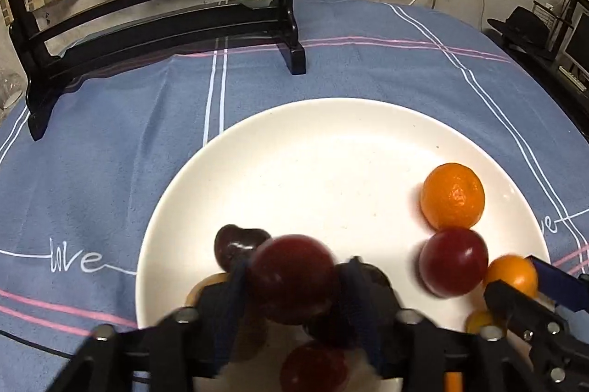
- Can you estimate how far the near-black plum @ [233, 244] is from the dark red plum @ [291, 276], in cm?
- That's roughly 4.9 cm.
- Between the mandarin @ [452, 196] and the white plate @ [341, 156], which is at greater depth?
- The white plate is the more distant one.
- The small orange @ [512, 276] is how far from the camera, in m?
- That's 0.115 m.
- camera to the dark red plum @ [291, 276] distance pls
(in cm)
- Around 10.2 cm.
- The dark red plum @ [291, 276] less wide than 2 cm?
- No.
